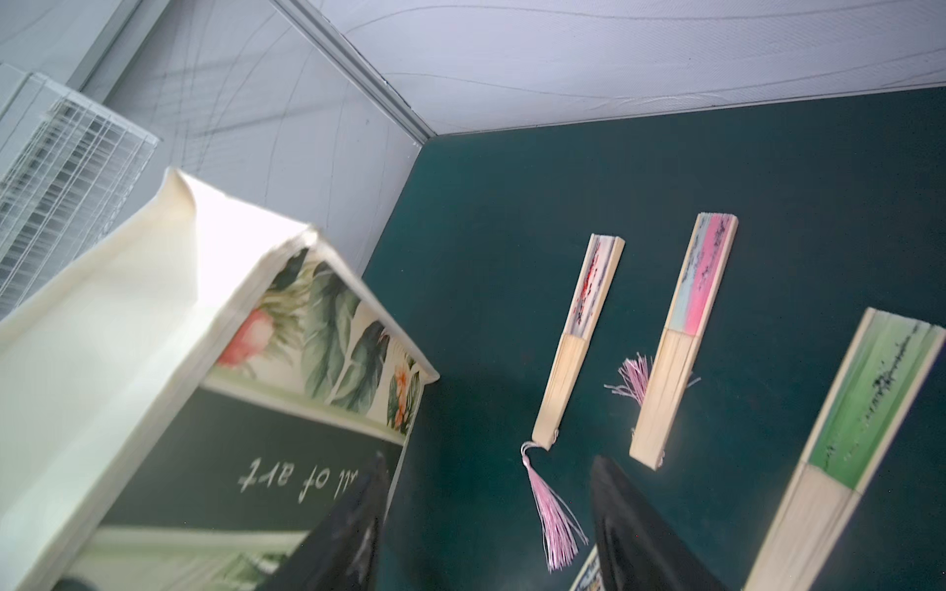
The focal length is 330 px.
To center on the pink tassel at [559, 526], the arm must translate right.
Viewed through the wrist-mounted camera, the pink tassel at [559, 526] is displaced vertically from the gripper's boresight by 21.4 centimetres down.
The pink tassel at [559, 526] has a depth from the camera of 29.1 centimetres.
